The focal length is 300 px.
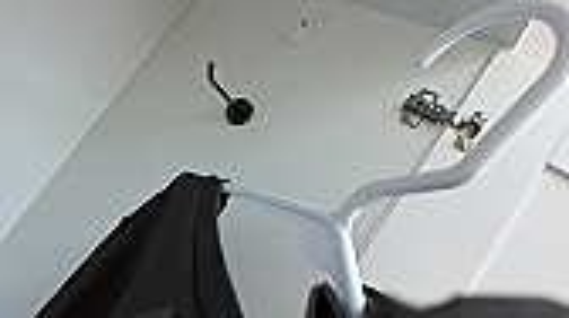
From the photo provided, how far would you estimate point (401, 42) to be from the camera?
0.42 m

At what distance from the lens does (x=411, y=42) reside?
416 millimetres

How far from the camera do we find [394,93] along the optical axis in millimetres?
403

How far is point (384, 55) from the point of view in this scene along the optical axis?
41.8 centimetres

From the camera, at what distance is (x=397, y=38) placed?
0.42 metres

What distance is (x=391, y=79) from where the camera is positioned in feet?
1.33

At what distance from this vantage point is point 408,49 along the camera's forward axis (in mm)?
414

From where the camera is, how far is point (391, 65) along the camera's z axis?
411 millimetres

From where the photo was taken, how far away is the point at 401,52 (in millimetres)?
413
